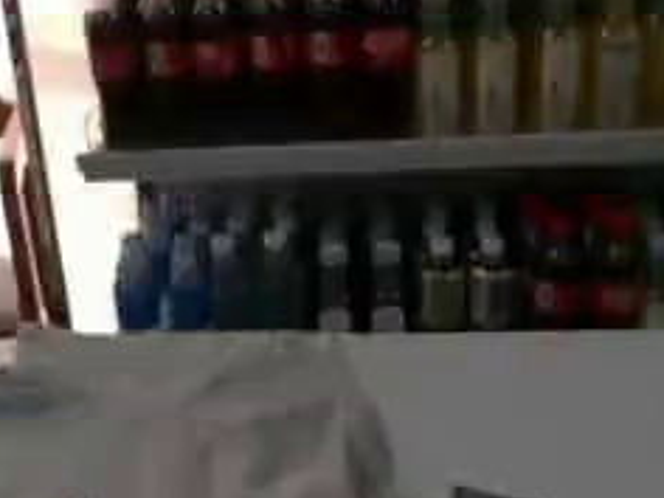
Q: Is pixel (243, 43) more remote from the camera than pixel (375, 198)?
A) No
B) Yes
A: A
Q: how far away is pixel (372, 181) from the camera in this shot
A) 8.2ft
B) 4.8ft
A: B
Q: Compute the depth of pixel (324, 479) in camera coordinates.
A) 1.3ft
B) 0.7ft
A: A
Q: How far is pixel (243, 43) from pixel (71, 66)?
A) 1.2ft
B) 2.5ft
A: B
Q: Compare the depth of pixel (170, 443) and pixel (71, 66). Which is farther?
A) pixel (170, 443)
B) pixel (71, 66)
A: B
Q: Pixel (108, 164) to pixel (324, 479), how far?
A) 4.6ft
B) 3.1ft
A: B
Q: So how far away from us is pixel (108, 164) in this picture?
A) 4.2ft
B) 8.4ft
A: A
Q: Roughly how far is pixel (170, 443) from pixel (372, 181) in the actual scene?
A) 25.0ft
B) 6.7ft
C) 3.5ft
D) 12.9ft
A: C
